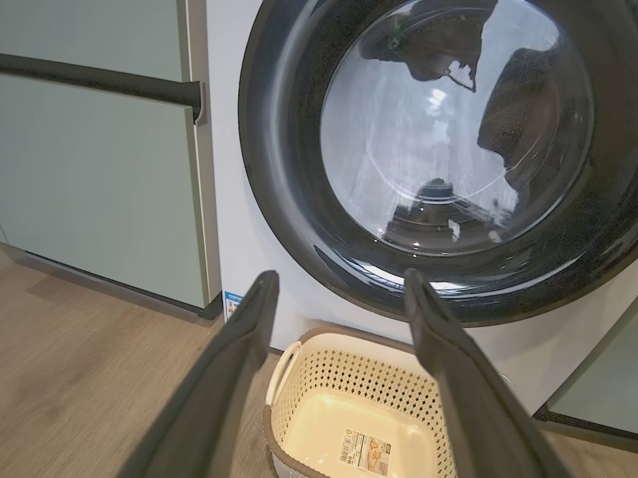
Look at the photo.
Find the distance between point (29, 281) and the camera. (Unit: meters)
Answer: 0.843m
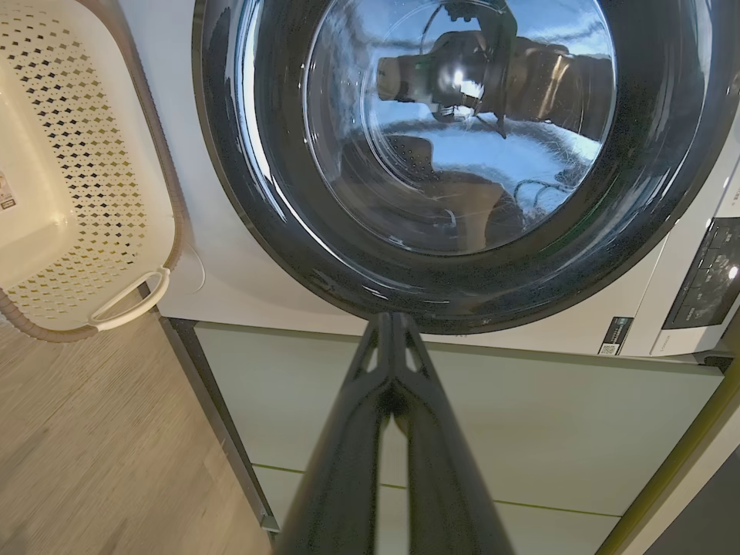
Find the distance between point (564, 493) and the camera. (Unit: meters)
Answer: 0.671m
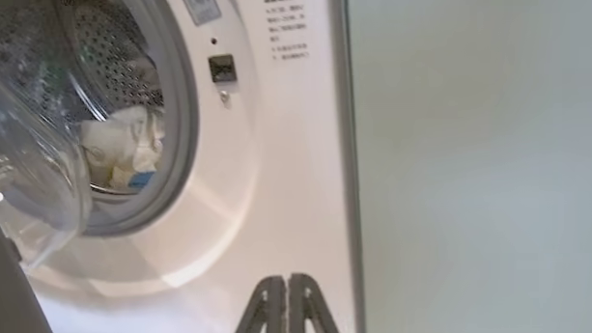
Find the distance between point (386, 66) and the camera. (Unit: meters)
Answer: 0.369m
